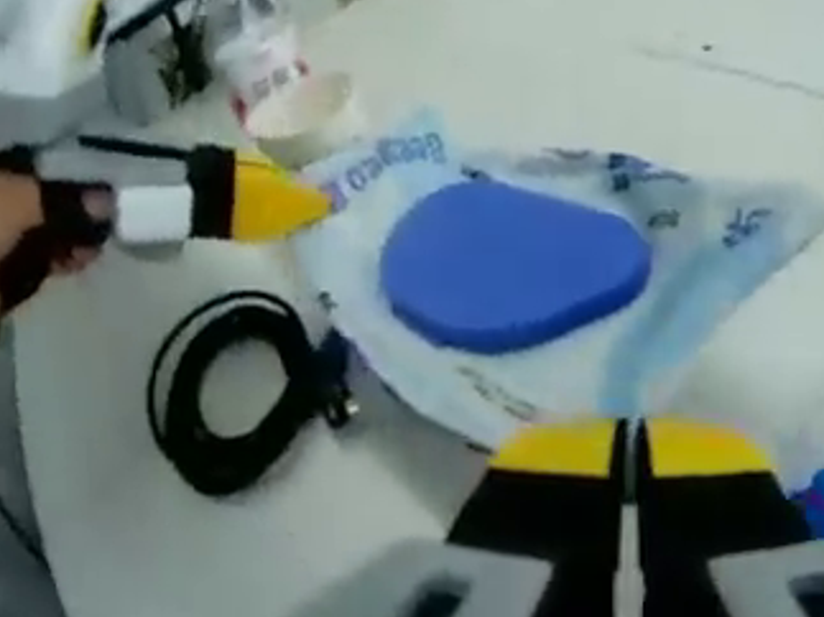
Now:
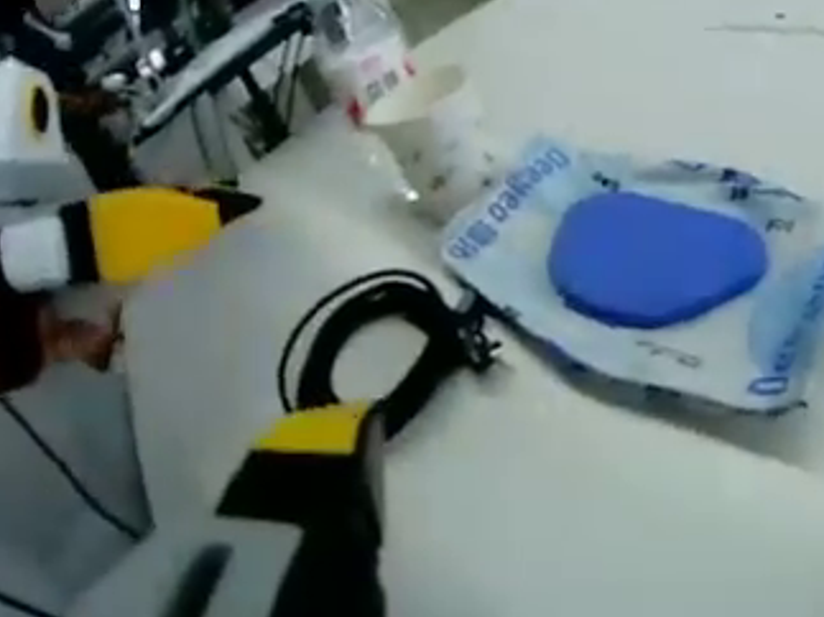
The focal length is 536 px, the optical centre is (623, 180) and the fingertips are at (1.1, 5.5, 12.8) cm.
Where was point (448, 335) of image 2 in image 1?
[309, 382]
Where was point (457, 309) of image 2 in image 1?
[318, 347]
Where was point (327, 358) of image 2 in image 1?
[194, 378]
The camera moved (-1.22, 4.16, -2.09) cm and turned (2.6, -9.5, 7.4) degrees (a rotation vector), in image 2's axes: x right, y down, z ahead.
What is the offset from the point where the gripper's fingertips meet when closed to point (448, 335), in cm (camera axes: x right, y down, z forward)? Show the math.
Match in image 1: (309, 382)
Lens distortion: too large to triangulate
Depth by eye ≈ 22.5 cm
Right of the camera ≈ -7.9 cm
Down from the camera ≈ 7.0 cm
From the fingertips = (right, down, depth) − fingertips = (-7.9, 7.0, 22.5) − (1.1, 5.5, 12.8) = (-9.0, 1.5, 9.7) cm
Would closing now pinch that exact spot? no
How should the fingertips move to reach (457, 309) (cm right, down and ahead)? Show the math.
Match in image 1: (318, 347)
Lens distortion: too large to triangulate
Depth by eye ≈ 24.7 cm
Right of the camera ≈ -8.1 cm
Down from the camera ≈ 6.3 cm
From the fingertips = (right, down, depth) − fingertips = (-8.1, 6.3, 24.7) − (1.1, 5.5, 12.8) = (-9.2, 0.8, 11.9) cm
Would closing now pinch that exact spot? no
